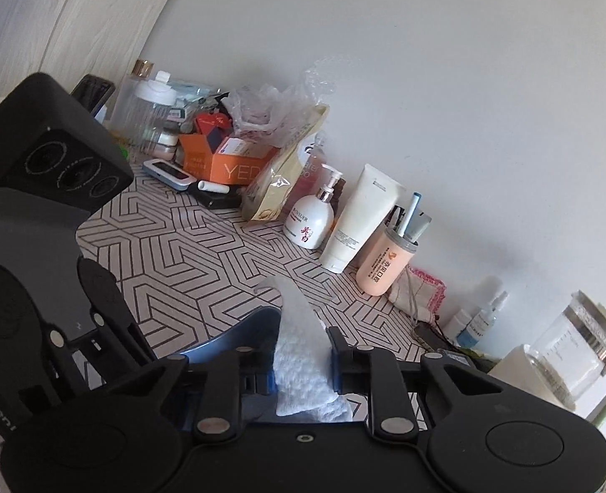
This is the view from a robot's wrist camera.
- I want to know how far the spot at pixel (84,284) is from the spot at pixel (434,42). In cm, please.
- About 67.4 cm
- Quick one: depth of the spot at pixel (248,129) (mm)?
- About 466 mm
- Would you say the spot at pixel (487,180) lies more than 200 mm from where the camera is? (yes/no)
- Yes
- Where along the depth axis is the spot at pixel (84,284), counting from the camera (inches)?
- About 5.1 in
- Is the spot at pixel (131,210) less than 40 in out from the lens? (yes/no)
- Yes
